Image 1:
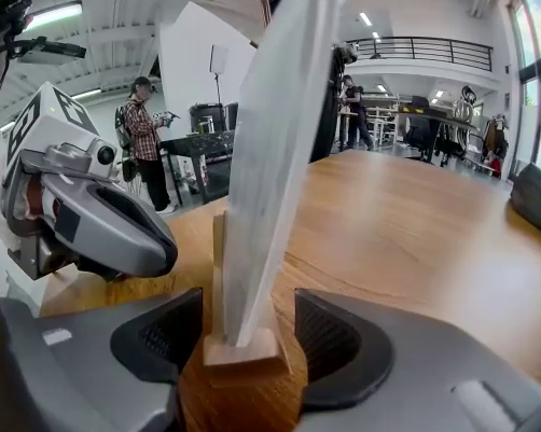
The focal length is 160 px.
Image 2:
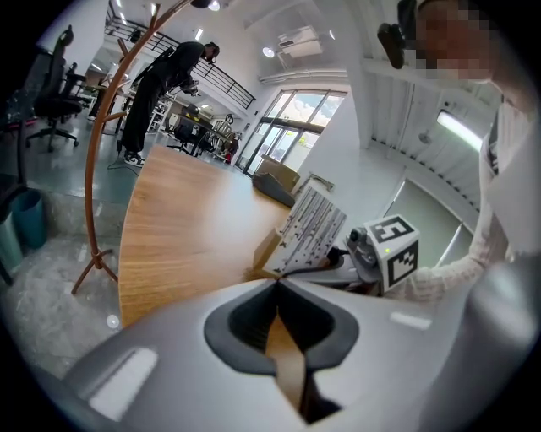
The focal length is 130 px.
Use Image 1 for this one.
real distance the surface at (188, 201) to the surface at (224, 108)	1.9 meters
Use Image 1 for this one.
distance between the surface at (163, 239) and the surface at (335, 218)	0.2 meters
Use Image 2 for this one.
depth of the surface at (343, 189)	2.7 meters
